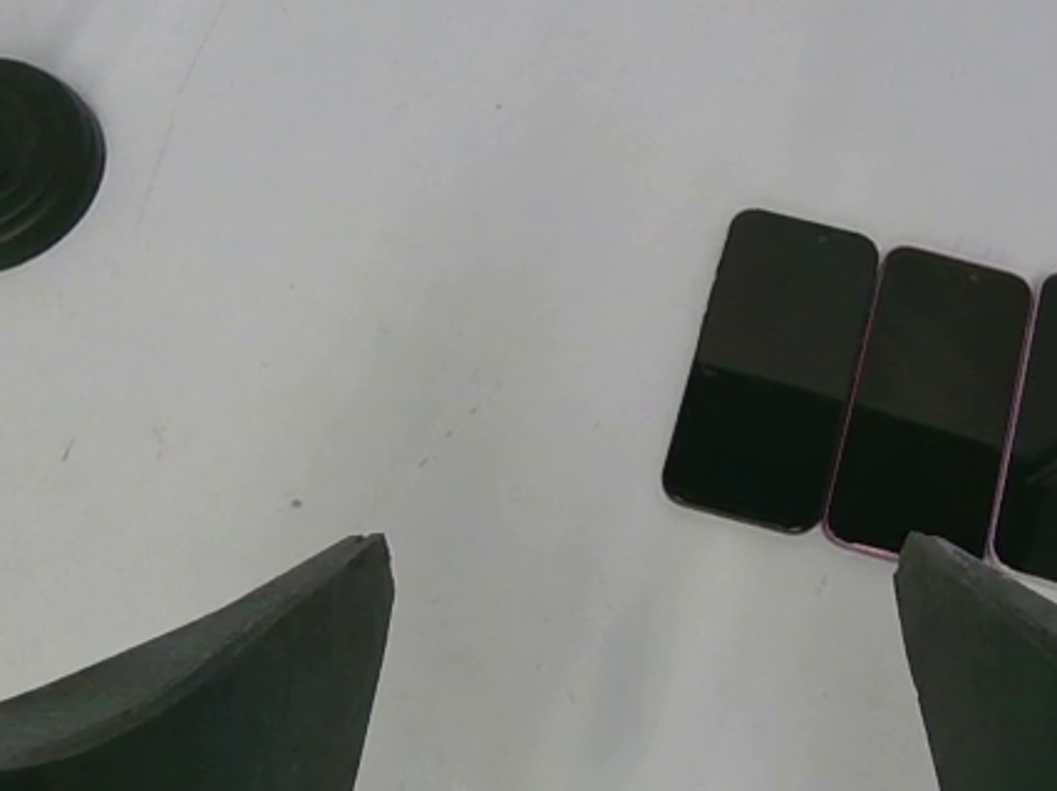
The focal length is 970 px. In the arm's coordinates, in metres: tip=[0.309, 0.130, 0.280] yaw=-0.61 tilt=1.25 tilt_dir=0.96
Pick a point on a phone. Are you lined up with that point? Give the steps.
Phone: at (755, 437)
Where the gripper would land if it went straight down: (637, 717)
Offset right in the picture ≈ 0.051 m
Offset up in the picture ≈ 0.117 m
Picture right, in the arm's axes = (cos(yaw), sin(yaw)) = (cos(-0.61), sin(-0.61)) = (0.820, -0.573)
Picture up, in the arm's axes = (-sin(yaw), cos(yaw)) = (0.573, 0.820)
Move = offset right * picture right + offset up * picture up = 0.051 * (0.820, -0.573) + 0.117 * (0.573, 0.820) = (0.109, 0.067) m
Goal = tip + move = (0.309, 0.130) + (0.109, 0.067) = (0.418, 0.197) m
Length of the move = sqrt(0.109^2 + 0.067^2) = 0.128 m
Lined up (within 0.02 m)? 0.128 >= 0.02, so no
